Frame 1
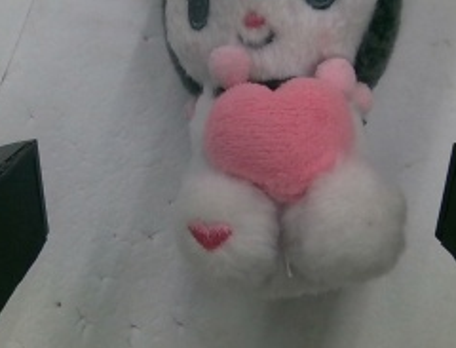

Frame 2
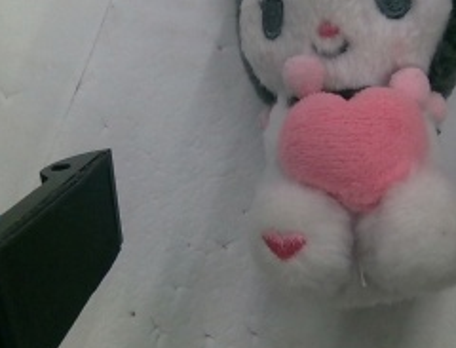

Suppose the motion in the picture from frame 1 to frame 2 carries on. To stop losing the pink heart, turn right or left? right
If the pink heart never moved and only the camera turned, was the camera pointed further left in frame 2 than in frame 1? yes
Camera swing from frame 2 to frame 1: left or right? right
